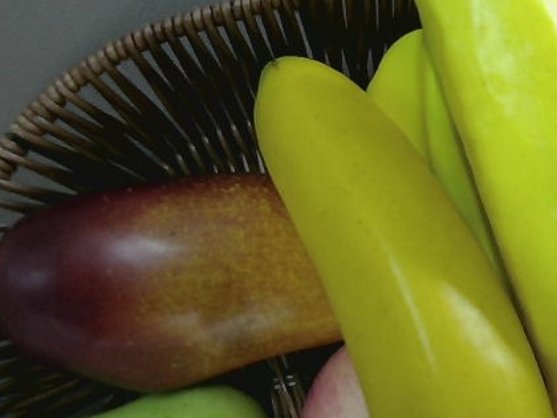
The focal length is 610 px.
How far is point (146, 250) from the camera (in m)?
0.177
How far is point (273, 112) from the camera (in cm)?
17.9
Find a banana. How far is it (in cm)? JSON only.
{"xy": [451, 381], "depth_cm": 13.6}
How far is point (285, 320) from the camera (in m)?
0.185
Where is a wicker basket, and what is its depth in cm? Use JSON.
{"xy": [153, 109], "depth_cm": 21.6}
